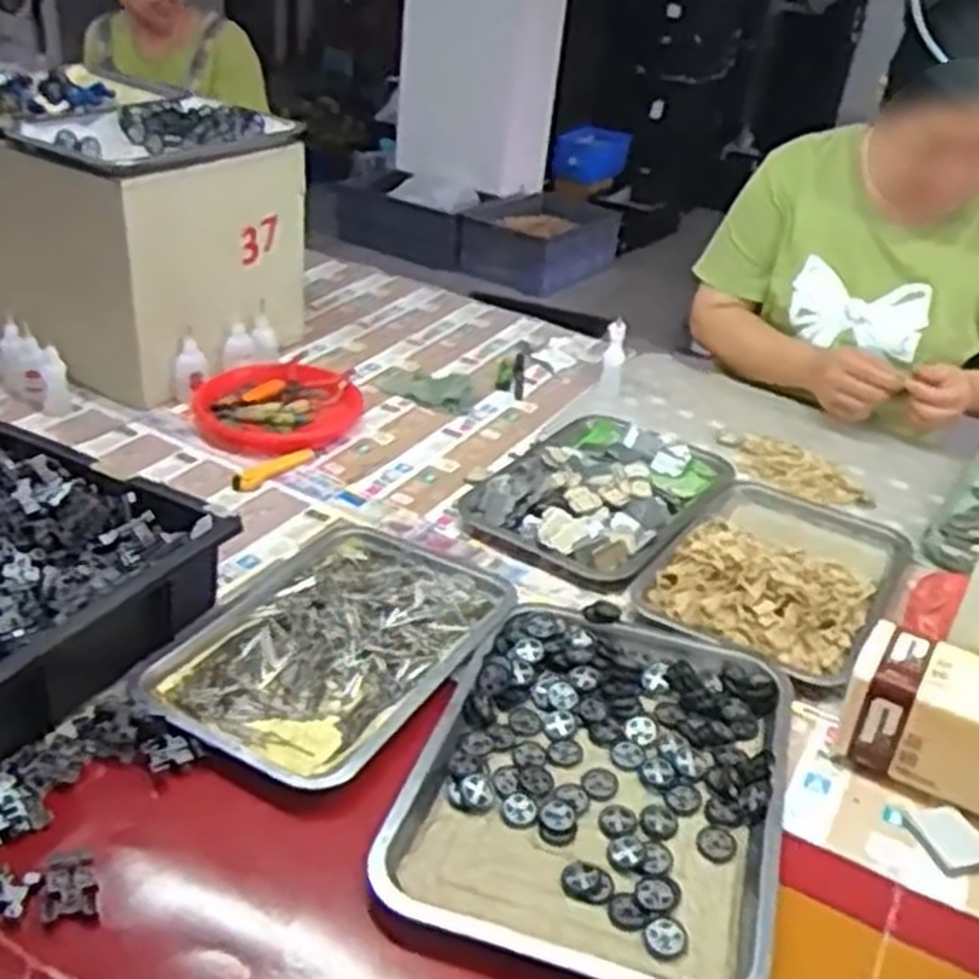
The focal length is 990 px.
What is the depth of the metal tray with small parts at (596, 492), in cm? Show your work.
Endpoints: (457, 509), (733, 469)
Actual span ~ 30.5 cm
Span in pixels = sqrt((733 - 457)**2 + (509 - 469)**2) = 279 px
Distance = focal length * actual span / span in pixels = 990 * 30.5 / 279 = 108.2 cm
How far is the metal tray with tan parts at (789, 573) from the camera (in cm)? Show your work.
Endpoints: (678, 536), (880, 619)
Actual span ~ 21.5 cm
Span in pixels = sqrt((880 - 678)**2 + (619 - 536)**2) = 218 px
Distance = focal length * actual span / span in pixels = 990 * 21.5 / 218 = 97.6 cm
